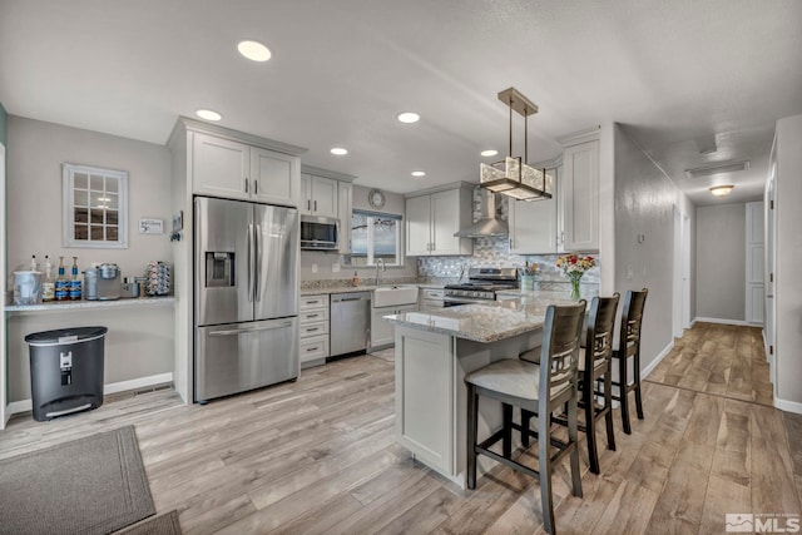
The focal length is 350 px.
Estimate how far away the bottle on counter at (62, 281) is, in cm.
296.1
